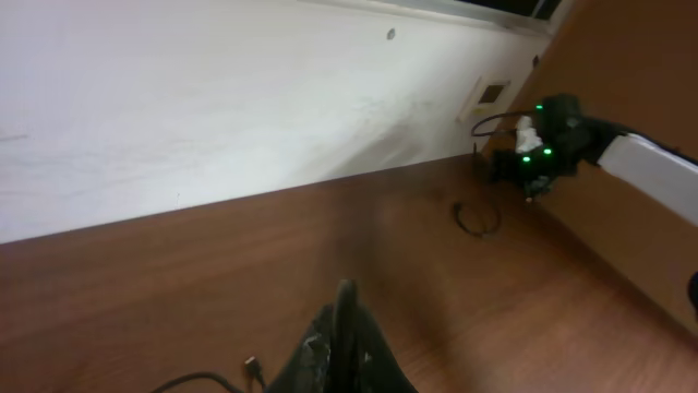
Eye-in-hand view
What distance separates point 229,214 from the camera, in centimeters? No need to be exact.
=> Somewhere near 64 centimeters.
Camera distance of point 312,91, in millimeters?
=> 599 millimeters, roughly.
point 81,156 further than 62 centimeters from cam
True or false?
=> False.
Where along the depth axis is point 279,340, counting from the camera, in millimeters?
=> I'd say 505 millimeters.
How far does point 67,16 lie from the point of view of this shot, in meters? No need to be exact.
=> I'd say 0.36 meters.
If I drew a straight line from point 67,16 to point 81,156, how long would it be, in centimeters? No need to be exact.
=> Estimated: 18 centimeters.
